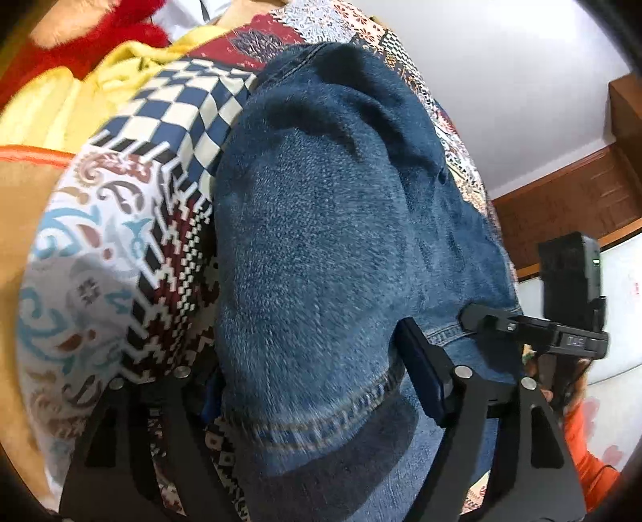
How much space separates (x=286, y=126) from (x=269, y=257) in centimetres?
5.7

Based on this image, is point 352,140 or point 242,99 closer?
point 352,140

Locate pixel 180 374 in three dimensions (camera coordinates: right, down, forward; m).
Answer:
(-0.050, 0.041, 0.071)

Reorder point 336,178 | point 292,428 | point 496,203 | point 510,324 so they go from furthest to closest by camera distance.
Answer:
point 496,203 → point 510,324 → point 336,178 → point 292,428

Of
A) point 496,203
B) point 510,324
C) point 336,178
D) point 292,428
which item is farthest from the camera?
point 496,203

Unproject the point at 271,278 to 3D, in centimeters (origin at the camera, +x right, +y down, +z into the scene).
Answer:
(-1.5, 0.6, 7.4)

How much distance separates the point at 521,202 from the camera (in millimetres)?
1646

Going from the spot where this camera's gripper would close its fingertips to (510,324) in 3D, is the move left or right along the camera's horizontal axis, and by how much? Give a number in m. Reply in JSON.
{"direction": "right", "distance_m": 0.112}

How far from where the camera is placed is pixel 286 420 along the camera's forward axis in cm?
6.3

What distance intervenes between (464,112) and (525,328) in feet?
5.692

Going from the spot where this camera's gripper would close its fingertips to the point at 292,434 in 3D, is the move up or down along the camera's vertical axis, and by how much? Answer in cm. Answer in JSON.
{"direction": "down", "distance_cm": 2.0}

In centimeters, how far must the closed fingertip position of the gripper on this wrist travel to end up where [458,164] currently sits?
31.8

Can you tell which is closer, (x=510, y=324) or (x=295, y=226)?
(x=295, y=226)

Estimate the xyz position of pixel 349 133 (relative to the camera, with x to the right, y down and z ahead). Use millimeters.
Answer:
(11, -49, 88)

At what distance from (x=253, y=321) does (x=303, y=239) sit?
30 millimetres

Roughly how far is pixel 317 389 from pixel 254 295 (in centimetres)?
3.5

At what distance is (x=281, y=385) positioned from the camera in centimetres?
6.5

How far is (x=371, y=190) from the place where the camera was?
0.089m

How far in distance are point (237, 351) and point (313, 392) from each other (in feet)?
0.086

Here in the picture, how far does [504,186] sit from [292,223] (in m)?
2.564

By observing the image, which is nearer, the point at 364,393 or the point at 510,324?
the point at 364,393

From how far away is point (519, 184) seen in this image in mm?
1688

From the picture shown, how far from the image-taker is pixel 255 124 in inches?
3.70

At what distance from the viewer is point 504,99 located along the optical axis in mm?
1024

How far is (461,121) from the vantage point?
1313 millimetres

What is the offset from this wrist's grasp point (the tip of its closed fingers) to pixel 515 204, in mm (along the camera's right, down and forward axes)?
(1765, -534, 1571)

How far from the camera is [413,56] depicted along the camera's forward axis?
947 millimetres
